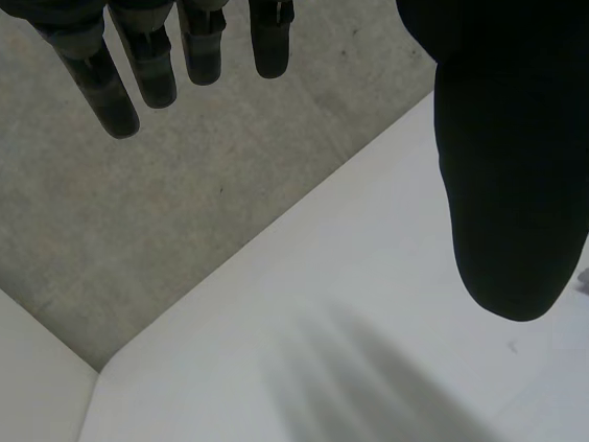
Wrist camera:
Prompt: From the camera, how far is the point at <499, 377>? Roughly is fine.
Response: 22cm

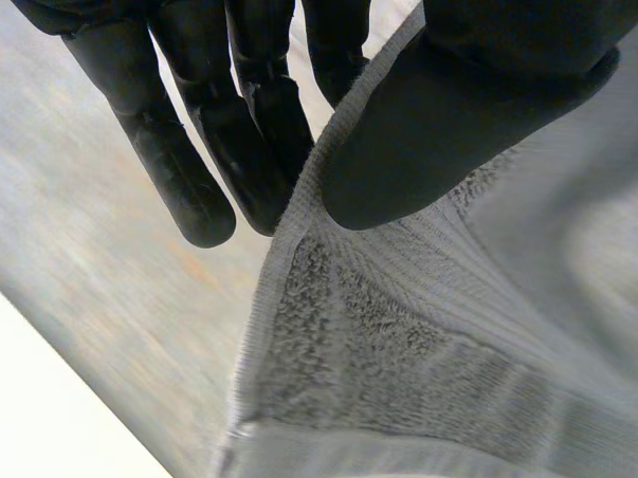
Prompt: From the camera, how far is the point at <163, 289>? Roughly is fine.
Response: 59cm

